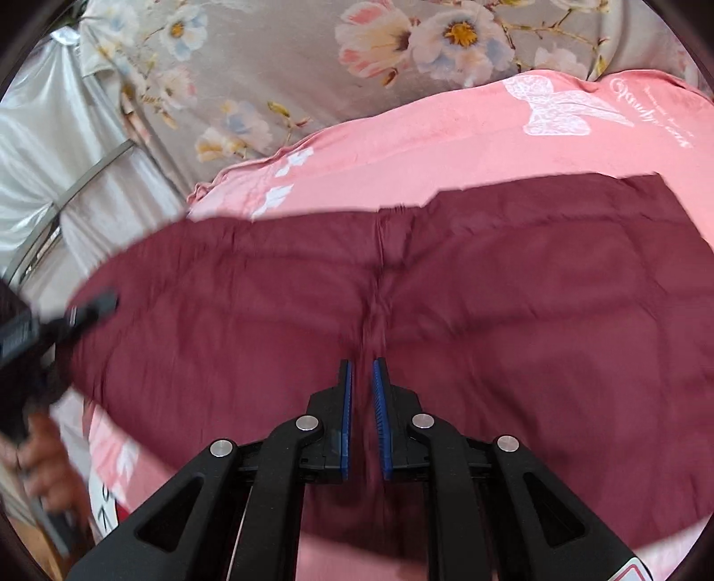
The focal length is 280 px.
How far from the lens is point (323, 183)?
0.51 metres

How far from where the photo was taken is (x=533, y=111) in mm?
318

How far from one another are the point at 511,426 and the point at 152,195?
969mm

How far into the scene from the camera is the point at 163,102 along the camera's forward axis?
49.3 cm

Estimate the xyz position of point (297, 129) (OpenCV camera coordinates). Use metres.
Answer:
(-0.160, -0.450, 0.624)

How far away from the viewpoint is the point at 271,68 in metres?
0.44

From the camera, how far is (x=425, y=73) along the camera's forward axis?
43.0cm

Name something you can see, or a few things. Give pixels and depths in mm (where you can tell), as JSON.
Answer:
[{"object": "pink blanket", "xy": [446, 143], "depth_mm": 384}, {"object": "maroon padded garment", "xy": [490, 290]}]

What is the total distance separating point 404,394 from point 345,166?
1.733 ft

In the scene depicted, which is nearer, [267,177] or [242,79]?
[242,79]

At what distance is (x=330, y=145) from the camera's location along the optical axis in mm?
585

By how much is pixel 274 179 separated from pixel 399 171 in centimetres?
37.5

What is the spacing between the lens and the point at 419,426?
7.4 centimetres

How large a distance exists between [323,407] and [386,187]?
0.36 m

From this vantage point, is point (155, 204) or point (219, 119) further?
point (155, 204)

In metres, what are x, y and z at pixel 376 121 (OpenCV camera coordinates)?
(0.041, -0.395, 0.524)

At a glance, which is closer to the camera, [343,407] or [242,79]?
[343,407]

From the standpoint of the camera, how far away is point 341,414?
8.5 cm
